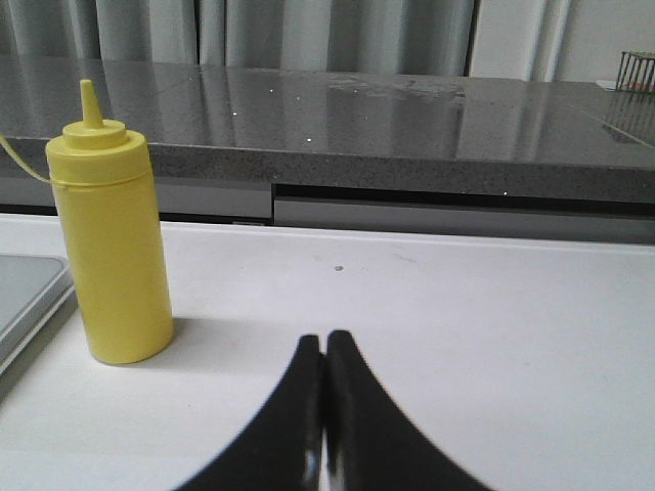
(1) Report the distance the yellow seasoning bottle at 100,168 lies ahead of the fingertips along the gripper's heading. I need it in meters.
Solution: Estimated 0.202 m.
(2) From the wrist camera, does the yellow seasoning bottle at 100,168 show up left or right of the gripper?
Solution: Hmm, left.
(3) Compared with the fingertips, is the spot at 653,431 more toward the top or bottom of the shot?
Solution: The spot at 653,431 is closer to the bottom edge than the fingertips.
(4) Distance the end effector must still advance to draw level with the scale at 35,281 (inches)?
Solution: The scale at 35,281: 10.6 in.
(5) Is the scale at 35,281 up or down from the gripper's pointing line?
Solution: It's down in the gripper's frame.
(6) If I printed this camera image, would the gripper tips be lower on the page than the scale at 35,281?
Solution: Yes.
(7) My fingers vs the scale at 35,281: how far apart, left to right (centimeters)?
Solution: That's 23.7 cm to the left.
